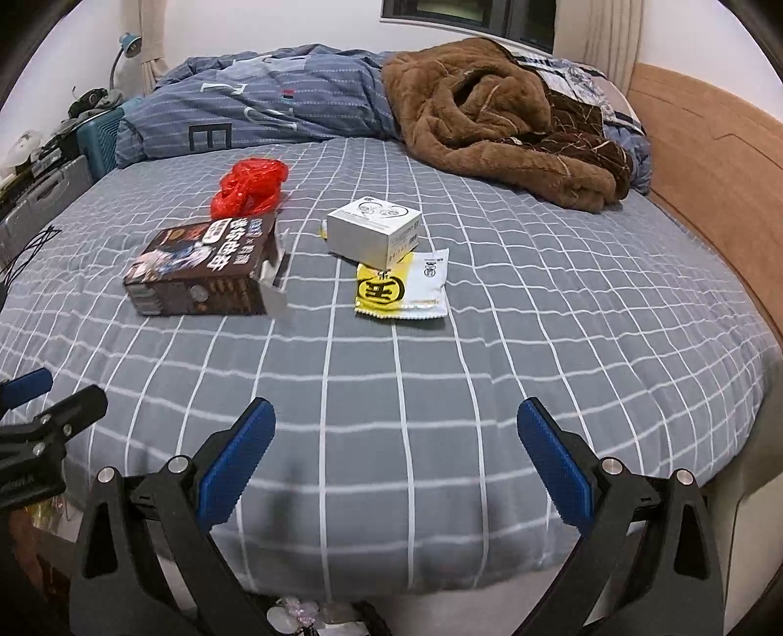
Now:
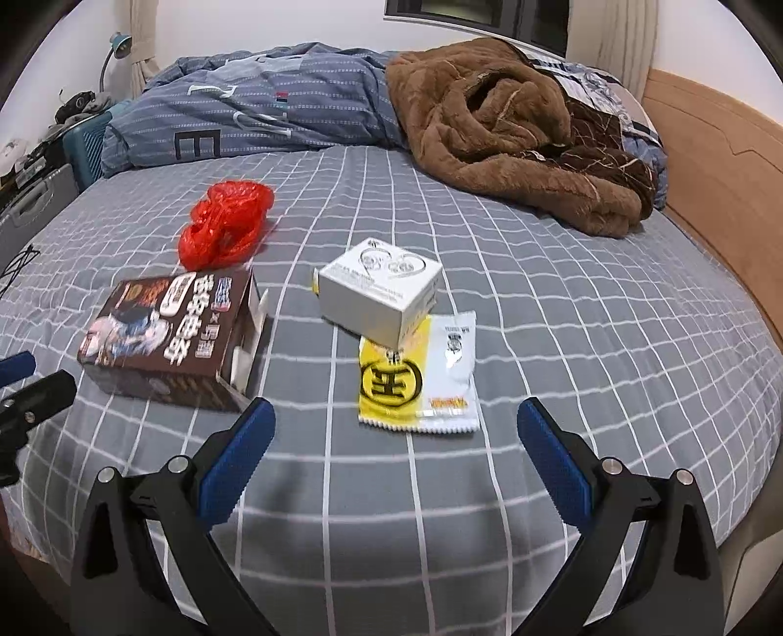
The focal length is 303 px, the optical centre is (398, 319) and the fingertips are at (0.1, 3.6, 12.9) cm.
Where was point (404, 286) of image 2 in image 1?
[391, 222]
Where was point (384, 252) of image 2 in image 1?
[377, 204]
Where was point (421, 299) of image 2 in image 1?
[405, 233]
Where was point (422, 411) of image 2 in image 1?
[403, 306]
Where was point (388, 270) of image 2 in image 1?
[379, 214]
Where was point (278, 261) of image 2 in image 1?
[292, 219]
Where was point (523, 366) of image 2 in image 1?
[489, 289]
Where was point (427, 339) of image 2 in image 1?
[410, 265]
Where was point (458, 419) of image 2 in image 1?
[431, 310]
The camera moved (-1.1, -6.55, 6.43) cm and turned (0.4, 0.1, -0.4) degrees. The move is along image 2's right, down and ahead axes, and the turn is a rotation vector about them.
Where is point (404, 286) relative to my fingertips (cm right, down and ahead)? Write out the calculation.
Match in image 1: (391, 222)
Lens distortion: too large to triangulate
Depth by eye: about 20.8 cm
Right of the camera = (x - centre x) * depth / focal length = (404 - 398) * 20.8 / 303 = 0.4 cm
Down from the camera = (y - centre y) * depth / focal length = (286 - 319) * 20.8 / 303 = -2.3 cm
Offset = (right, down, depth) - fingertips = (0.4, -2.3, 20.8) - (0.1, 3.6, 12.9) = (0.3, -5.9, 7.9) cm
Is that point where the fingertips would close? no
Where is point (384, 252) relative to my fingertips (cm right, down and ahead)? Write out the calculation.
Match in image 1: (377, 204)
Lens distortion: too large to triangulate
Depth by eye: about 23.8 cm
Right of the camera = (x - centre x) * depth / focal length = (384 - 398) * 23.8 / 303 = -1.1 cm
Down from the camera = (y - centre y) * depth / focal length = (252 - 319) * 23.8 / 303 = -5.3 cm
Offset = (right, down, depth) - fingertips = (-1.1, -5.3, 23.8) - (0.1, 3.6, 12.9) = (-1.2, -8.9, 10.9) cm
Is that point where the fingertips would close? no
